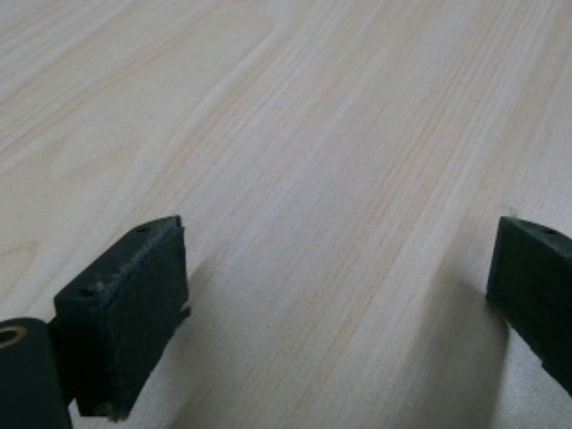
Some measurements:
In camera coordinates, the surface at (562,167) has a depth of 11.9 centimetres.
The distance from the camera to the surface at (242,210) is 11.6 centimetres.
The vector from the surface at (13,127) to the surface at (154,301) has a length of 10.0 centimetres.
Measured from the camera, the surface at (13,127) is 13.4 centimetres away.
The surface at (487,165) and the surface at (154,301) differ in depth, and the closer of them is the surface at (154,301).
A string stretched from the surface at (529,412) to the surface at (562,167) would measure 7.5 centimetres.
